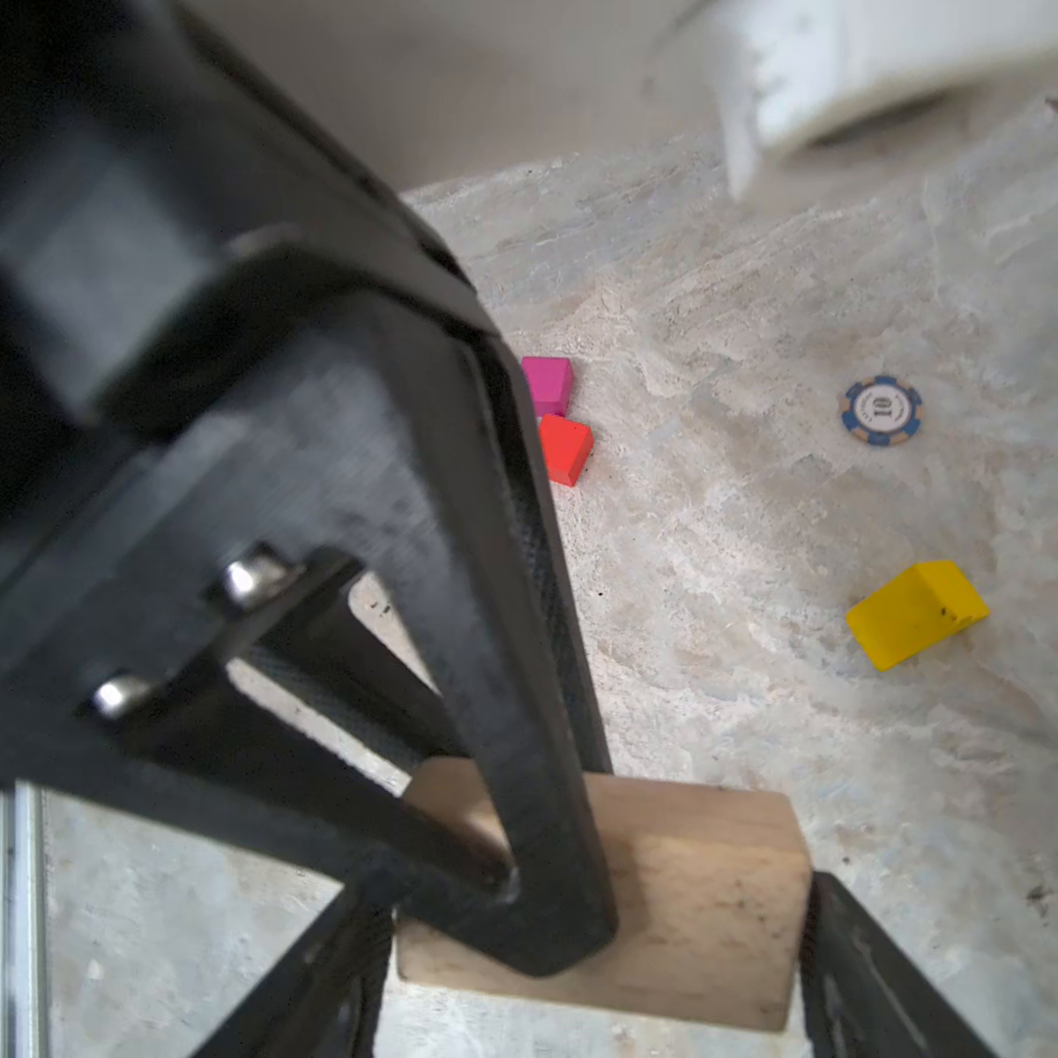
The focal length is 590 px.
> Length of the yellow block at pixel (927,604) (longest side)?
5.5 cm
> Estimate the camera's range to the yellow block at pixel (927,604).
25.7 cm
